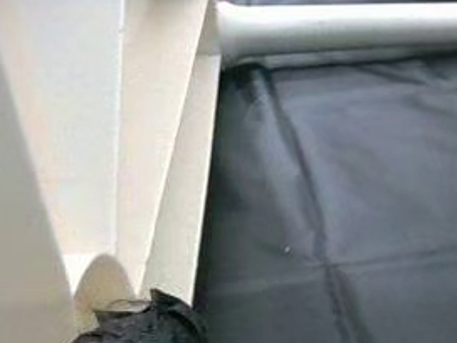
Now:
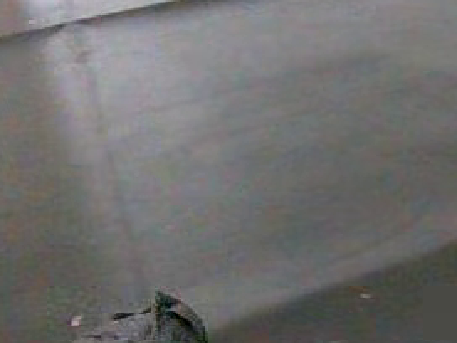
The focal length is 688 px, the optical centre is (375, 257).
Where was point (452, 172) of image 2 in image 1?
out of view
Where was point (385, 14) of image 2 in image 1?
out of view
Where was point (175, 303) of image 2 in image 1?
on the gripper
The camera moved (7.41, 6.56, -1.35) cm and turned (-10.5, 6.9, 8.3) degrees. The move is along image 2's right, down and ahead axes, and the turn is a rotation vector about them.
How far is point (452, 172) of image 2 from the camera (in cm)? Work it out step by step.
Same point in image 1: out of view, so can't triangulate
Depth by eye ≈ 24.6 cm
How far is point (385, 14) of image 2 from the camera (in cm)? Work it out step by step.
Same point in image 1: out of view, so can't triangulate
Depth by eye ≈ 34.3 cm
